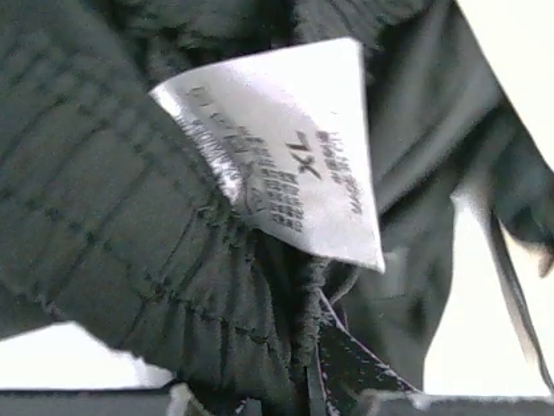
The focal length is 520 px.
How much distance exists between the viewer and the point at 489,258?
0.983ft

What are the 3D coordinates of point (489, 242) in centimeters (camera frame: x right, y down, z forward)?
(12.4, 2.0, 29.9)

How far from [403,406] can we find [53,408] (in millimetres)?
23

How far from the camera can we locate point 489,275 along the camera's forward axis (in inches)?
11.82

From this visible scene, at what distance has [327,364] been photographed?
0.09 metres

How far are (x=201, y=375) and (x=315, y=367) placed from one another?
0.063ft

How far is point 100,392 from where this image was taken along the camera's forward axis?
0.04 meters

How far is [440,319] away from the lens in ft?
0.87

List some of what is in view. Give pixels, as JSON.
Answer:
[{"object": "white sewn-in size label", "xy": [282, 150]}]

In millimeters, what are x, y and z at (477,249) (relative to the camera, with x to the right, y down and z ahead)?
(114, 23, 290)

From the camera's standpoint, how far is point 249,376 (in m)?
0.08

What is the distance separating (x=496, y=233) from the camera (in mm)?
306

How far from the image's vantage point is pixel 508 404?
32 millimetres
